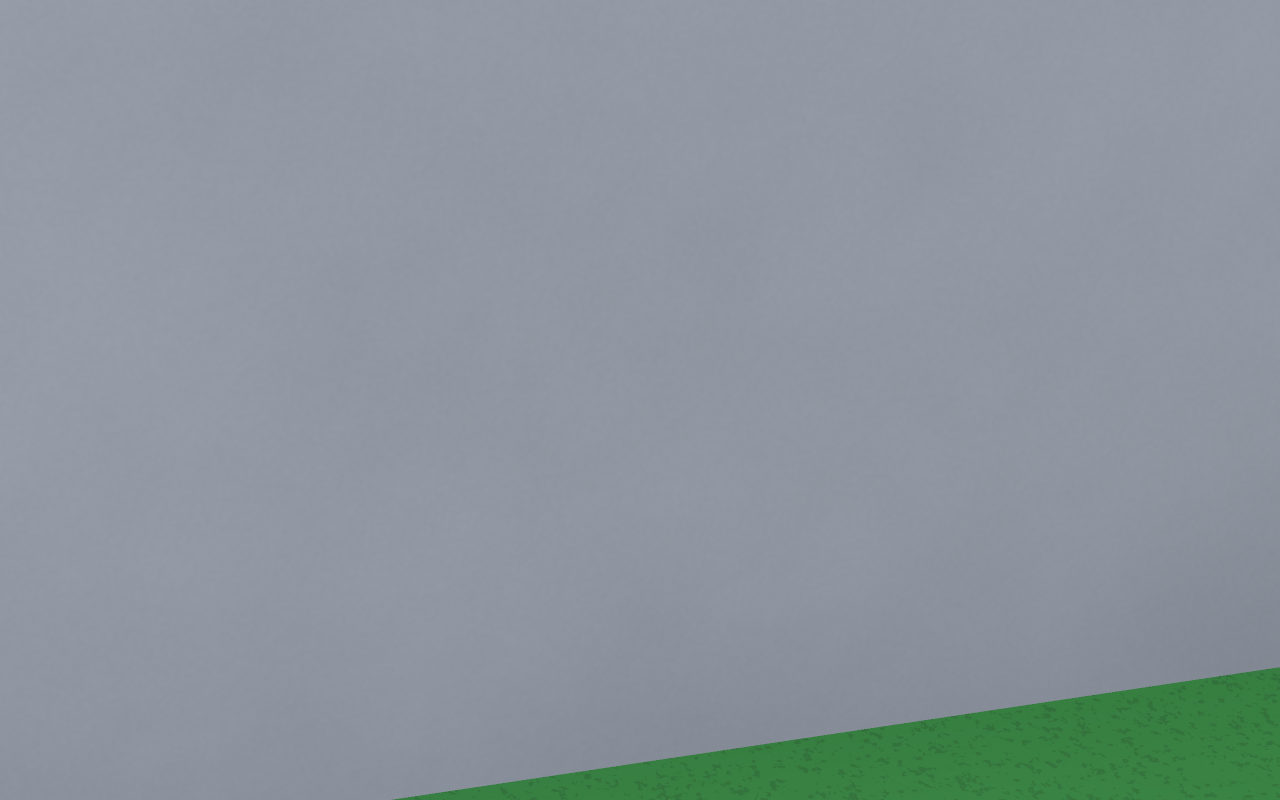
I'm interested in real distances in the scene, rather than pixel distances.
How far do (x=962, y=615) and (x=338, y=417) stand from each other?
9.9 cm

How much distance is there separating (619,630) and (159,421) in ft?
0.24

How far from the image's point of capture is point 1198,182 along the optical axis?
0.61 meters

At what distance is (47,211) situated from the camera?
539 mm

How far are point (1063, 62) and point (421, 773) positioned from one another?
115mm

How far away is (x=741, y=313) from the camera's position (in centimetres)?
58.9

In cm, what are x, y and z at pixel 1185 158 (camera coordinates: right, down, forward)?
(6.6, -2.9, 60.7)

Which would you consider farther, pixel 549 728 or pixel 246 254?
pixel 549 728

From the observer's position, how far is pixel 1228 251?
619mm

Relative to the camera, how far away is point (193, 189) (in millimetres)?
546

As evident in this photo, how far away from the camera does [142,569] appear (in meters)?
0.57

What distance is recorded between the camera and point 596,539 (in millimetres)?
598

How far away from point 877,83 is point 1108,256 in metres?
0.05

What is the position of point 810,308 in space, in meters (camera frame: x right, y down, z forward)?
(0.020, -0.011, 0.594)

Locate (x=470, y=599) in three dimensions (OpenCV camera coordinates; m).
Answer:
(-0.020, 0.024, 0.594)

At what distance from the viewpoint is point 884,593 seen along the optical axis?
2.044ft

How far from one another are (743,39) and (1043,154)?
4.8cm

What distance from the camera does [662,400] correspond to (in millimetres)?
591

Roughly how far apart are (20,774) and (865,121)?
0.405 ft

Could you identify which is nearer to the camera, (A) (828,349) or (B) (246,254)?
(B) (246,254)
